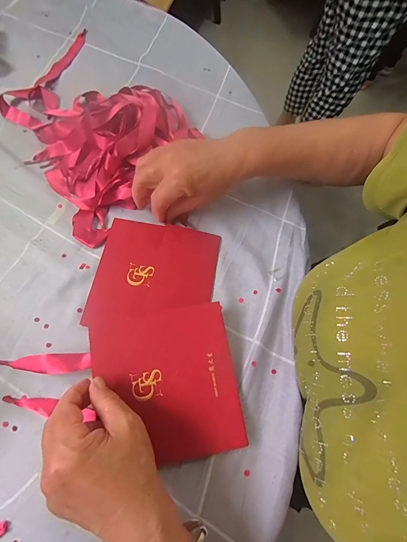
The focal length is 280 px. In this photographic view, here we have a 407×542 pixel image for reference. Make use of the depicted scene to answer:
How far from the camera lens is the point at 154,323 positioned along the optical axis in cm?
29.9

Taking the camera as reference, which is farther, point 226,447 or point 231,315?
point 231,315

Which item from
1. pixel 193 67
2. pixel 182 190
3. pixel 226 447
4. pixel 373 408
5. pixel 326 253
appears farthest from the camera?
pixel 326 253

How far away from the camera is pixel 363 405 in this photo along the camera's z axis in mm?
218

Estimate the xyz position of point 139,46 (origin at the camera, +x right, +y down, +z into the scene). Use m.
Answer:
(-0.125, -0.438, 0.545)

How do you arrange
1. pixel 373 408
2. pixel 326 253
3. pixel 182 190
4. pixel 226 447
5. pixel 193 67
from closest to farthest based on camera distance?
pixel 373 408 → pixel 226 447 → pixel 182 190 → pixel 193 67 → pixel 326 253

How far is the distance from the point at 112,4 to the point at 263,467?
32.02 inches

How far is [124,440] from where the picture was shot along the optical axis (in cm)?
21.2

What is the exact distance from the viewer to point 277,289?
321mm

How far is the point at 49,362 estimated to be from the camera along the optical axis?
28.3cm

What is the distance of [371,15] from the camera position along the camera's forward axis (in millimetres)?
784

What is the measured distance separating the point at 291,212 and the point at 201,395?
0.251 metres

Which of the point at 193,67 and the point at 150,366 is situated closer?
the point at 150,366

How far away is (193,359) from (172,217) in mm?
177

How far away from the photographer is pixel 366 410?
0.213 metres

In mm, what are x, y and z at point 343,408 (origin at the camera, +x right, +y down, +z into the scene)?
(116, 113, 231)

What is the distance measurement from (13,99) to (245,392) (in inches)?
21.89

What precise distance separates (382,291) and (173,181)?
0.721 ft

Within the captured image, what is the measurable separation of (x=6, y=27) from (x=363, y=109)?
7.052 ft

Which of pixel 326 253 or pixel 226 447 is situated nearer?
pixel 226 447

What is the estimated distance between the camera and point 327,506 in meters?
0.222

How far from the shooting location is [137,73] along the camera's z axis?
1.598 feet

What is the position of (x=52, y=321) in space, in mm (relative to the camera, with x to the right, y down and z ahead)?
(-174, 58, 322)
